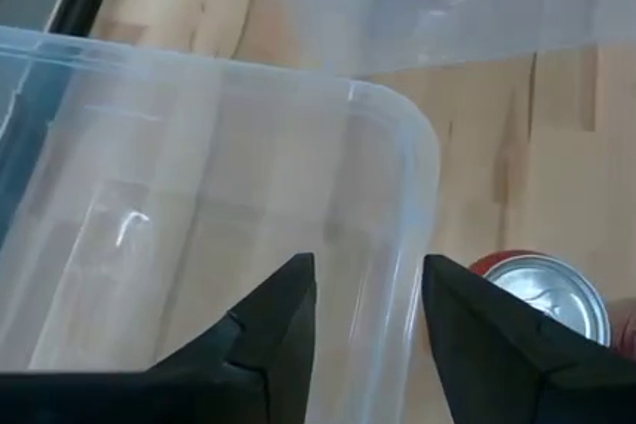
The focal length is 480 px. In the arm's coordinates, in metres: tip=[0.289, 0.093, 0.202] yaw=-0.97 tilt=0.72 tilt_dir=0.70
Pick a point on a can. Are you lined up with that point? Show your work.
Can: pixel (532, 275)
Spot straight below the gripper: (374, 311)
Gap right in the picture ≈ 0.064 m
Gap up in the picture ≈ 0.016 m
Picture right, in the arm's axes = (cos(yaw), sin(yaw)) = (cos(-0.97), sin(-0.97)) = (0.565, -0.825)
Picture up, in the arm's axes = (-sin(yaw), cos(yaw)) = (0.825, 0.565)
Move = gap right · picture right + gap up · picture up = 0.064 · (0.565, -0.825) + 0.016 · (0.825, 0.565) = (0.049, -0.044) m
Target = tip + move = (0.289, 0.093) + (0.049, -0.044) = (0.338, 0.049) m
Distance to move = √(0.049² + (-0.044)²) = 0.066 m
Lined up (within 0.02 m)? 0.066 ≥ 0.02, so no
